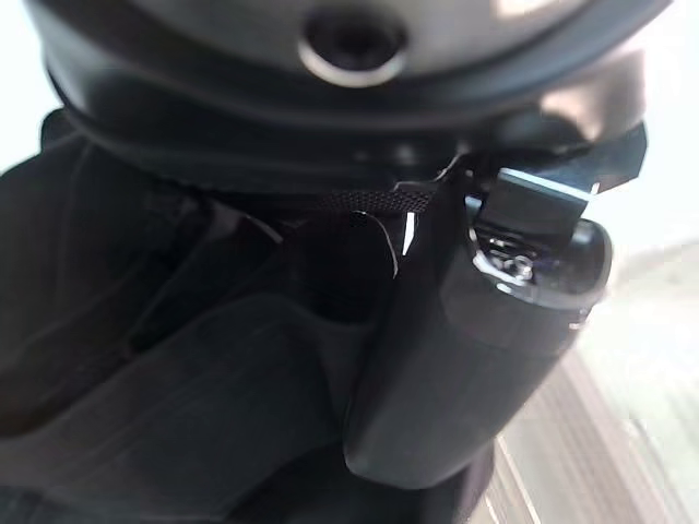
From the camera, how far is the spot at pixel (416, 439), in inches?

The depth is 2.9 inches.

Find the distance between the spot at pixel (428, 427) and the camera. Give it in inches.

2.8 inches or so.

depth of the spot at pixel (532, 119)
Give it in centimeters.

5.0 centimeters, roughly.

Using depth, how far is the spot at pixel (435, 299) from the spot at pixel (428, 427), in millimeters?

approx 31 millimeters

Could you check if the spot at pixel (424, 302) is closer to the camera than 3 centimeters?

Nope.

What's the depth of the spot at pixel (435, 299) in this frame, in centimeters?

Maybe 6.1 centimeters.

